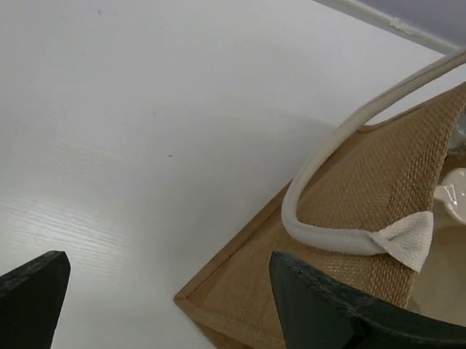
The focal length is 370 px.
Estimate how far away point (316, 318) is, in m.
0.103
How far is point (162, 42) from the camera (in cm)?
46.2
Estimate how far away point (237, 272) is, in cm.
36.8
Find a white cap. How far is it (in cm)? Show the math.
Location: (461, 190)
Edges: (459, 169), (459, 222)
Apparent size = 222 - 169 = 53 px
Actual size ≈ 4.3 cm
Depth = focal length * actual size / apparent size = 370 * 4.3 / 53 = 30.0 cm
